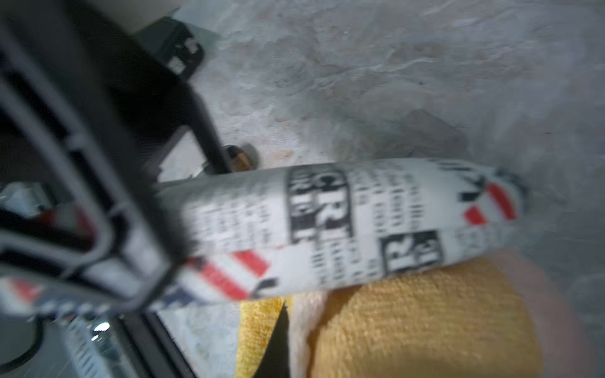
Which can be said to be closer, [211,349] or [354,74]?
[211,349]

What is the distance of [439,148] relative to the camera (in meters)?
0.241

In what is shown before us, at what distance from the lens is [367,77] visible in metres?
0.329

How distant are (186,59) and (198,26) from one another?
13.1 cm

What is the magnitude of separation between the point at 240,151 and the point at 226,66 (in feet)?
0.680

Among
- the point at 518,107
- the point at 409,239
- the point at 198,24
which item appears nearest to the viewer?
the point at 409,239

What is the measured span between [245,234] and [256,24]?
0.497 metres

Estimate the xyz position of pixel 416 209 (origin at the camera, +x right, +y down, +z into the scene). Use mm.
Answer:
(26, 5, 51)

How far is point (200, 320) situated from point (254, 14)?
1.703 feet

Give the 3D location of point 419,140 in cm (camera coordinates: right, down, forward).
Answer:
(13.1, -5.1, 24.9)

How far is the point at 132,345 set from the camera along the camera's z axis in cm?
29.7

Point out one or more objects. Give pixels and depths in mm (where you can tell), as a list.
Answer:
- case (344, 226): 50 mm
- cloth (409, 321)

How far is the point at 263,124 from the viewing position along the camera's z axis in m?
0.350

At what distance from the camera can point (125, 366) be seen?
0.289m

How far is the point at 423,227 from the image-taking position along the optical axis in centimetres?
5.1

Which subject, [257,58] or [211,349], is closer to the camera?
[211,349]

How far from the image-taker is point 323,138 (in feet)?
1.041

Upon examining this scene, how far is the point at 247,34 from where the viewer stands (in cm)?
42.1
